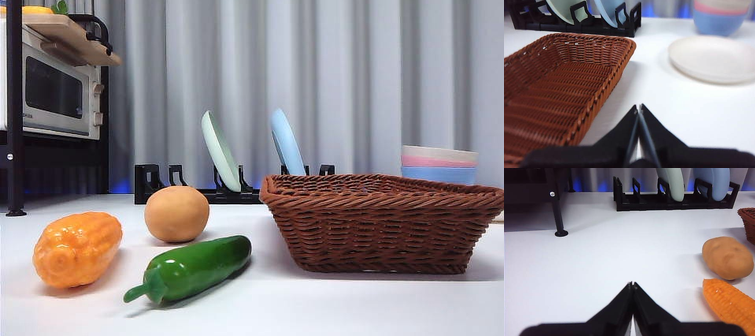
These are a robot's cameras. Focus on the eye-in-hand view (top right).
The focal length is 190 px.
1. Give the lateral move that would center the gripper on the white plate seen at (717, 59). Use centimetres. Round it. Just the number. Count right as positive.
18
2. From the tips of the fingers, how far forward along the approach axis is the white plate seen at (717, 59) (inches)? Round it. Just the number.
13
